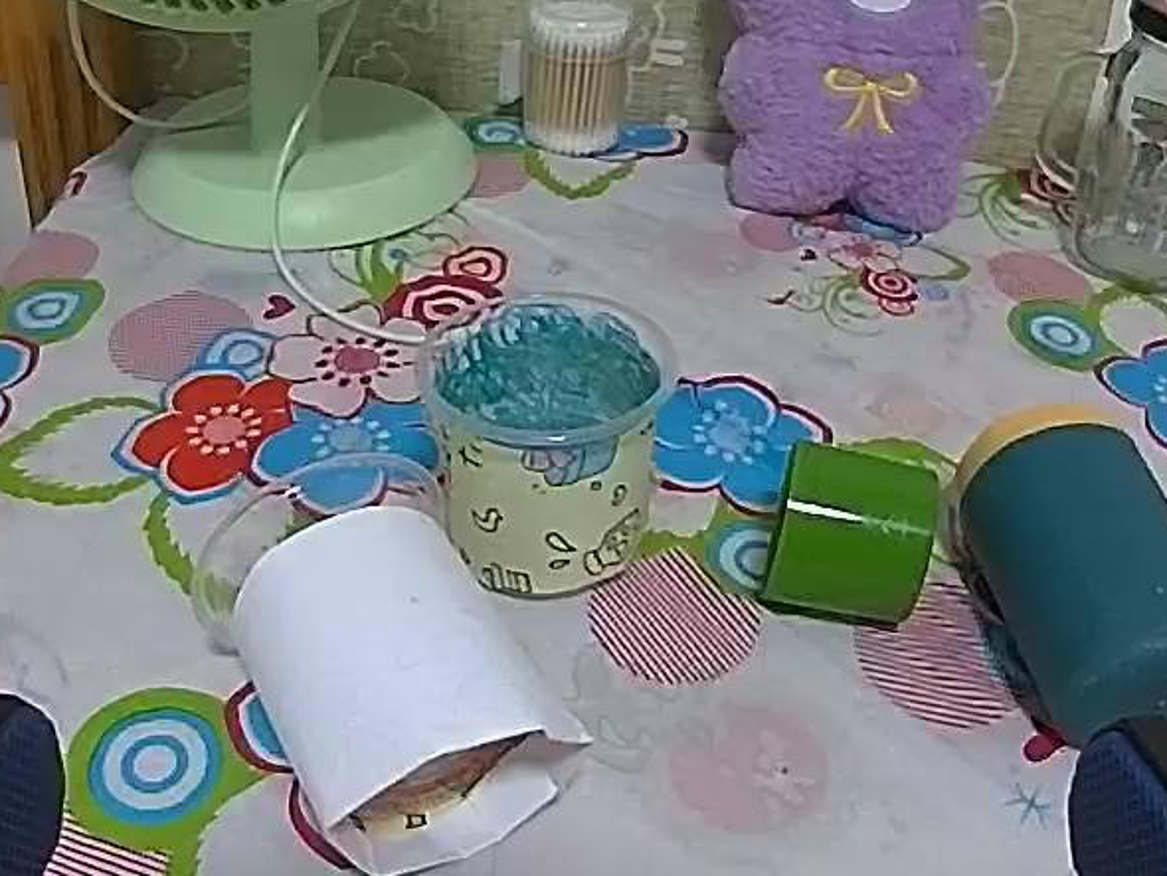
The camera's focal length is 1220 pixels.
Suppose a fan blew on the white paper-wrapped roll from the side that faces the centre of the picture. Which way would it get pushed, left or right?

left

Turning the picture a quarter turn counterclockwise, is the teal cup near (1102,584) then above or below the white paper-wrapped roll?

above

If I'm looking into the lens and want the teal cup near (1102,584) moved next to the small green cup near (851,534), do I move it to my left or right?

right

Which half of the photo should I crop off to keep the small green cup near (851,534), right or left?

left

